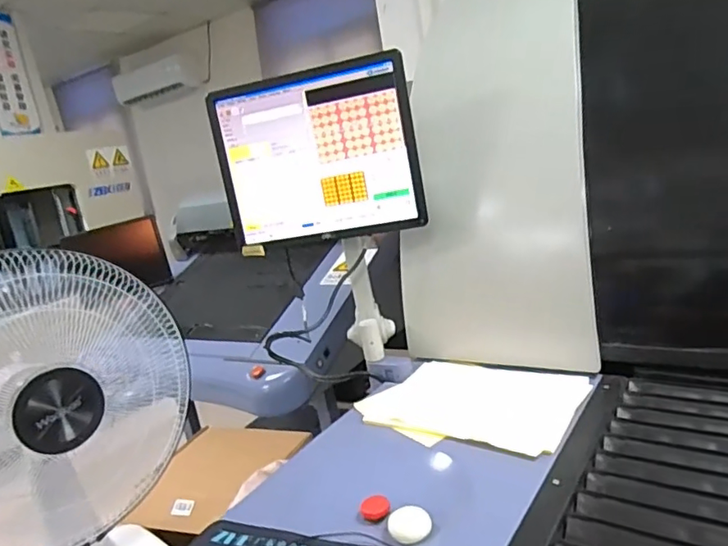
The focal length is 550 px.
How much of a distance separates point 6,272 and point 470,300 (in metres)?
0.789

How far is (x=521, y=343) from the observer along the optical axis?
3.292ft

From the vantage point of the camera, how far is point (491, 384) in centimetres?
97.5

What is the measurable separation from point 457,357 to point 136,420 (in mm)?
599

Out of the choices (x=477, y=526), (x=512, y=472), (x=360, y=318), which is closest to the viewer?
(x=477, y=526)

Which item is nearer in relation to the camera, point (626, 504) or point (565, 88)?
point (626, 504)

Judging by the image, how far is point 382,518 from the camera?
71.2cm

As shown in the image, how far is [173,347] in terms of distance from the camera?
1.000 m

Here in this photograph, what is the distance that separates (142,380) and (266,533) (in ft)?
1.387

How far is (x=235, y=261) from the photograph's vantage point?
2396 millimetres

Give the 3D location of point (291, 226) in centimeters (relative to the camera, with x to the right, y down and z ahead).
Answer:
(-13.7, -8.8, 104.0)

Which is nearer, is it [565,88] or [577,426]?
[577,426]

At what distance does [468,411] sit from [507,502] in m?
0.225

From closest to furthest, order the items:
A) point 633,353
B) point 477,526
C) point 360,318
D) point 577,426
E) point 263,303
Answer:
point 477,526 < point 577,426 < point 633,353 < point 360,318 < point 263,303

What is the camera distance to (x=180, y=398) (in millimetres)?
1011

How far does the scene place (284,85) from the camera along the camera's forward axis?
0.991 metres

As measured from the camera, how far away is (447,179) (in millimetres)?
1094

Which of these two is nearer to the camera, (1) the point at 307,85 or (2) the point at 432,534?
(2) the point at 432,534

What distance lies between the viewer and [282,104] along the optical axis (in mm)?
998

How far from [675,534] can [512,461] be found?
20.2cm

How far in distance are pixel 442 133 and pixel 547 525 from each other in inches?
29.24

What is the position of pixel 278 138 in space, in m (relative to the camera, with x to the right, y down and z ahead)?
(-0.158, -0.247, 1.013)

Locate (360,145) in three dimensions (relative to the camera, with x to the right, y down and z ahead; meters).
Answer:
(-0.007, -0.227, 0.980)
